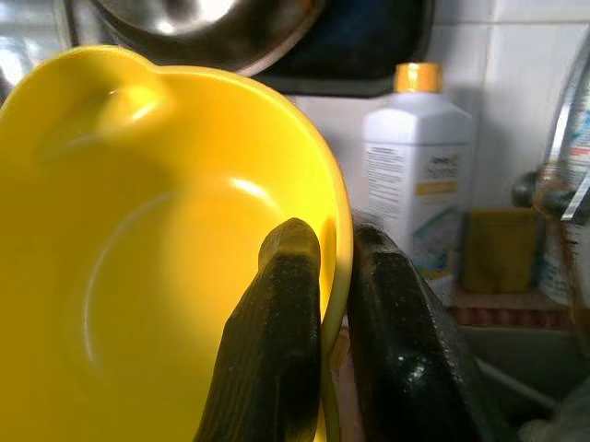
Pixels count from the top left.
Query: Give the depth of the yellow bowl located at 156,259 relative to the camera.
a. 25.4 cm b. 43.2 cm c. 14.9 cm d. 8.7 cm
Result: c. 14.9 cm
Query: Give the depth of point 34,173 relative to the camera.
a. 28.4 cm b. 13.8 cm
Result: b. 13.8 cm
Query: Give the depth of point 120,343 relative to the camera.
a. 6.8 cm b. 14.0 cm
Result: b. 14.0 cm
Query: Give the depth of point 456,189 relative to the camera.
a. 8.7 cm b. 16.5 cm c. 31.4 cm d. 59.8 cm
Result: c. 31.4 cm
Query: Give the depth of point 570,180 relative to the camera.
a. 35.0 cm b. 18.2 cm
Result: a. 35.0 cm
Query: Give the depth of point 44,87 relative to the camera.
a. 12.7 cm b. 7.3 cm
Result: a. 12.7 cm
